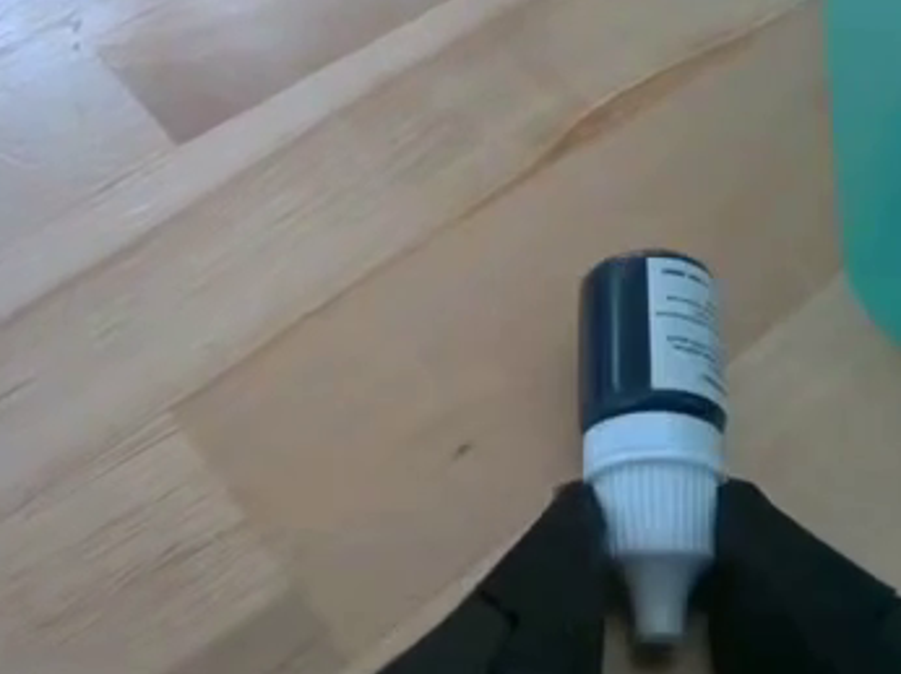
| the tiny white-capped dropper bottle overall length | 1.8 in |
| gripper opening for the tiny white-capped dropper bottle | 0.6 in |
